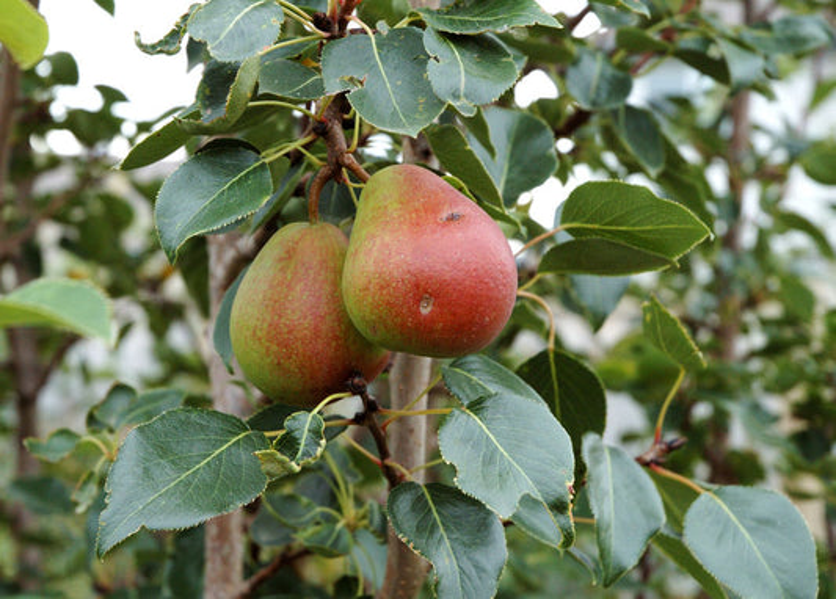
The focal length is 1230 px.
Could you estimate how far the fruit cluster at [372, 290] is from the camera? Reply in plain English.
0.45 m from the camera.
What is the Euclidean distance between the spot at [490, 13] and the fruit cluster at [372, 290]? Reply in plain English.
I'd say 0.12 m.
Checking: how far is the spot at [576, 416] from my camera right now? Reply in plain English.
I'd estimate 0.57 m.
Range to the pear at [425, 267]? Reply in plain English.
Roughly 0.45 m.
